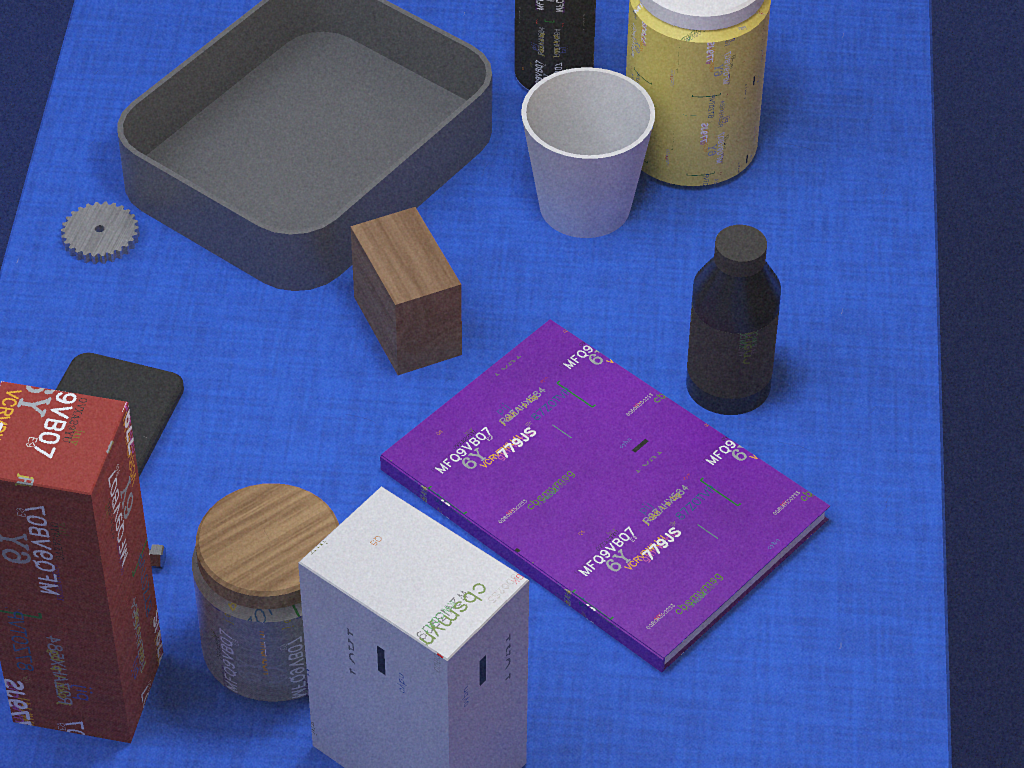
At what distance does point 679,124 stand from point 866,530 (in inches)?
12.00

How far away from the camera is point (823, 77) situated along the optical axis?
194.9cm

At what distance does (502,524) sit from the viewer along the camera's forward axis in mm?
1672

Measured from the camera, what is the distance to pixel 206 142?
189.9 centimetres

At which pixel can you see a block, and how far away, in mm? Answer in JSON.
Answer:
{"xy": [407, 290], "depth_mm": 1728}

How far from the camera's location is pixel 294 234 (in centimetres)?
177.7

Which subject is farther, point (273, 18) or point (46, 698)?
point (273, 18)

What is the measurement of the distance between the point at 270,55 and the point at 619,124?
261mm

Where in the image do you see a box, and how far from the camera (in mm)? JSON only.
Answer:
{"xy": [413, 645], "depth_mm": 1437}

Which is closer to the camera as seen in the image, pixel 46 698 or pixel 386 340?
pixel 46 698

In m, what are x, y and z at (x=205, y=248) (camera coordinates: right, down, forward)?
(-0.194, -0.086, 1.838)

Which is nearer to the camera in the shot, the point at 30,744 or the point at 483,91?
the point at 30,744

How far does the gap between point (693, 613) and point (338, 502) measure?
22.3 cm

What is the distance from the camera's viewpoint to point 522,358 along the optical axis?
1759mm

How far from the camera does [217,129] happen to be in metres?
1.91

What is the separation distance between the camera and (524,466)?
170.2 centimetres

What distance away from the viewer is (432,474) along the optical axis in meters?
1.70

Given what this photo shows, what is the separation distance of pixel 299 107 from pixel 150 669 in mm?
471

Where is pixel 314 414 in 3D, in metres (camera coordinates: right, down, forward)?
(-0.119, 0.018, 1.745)
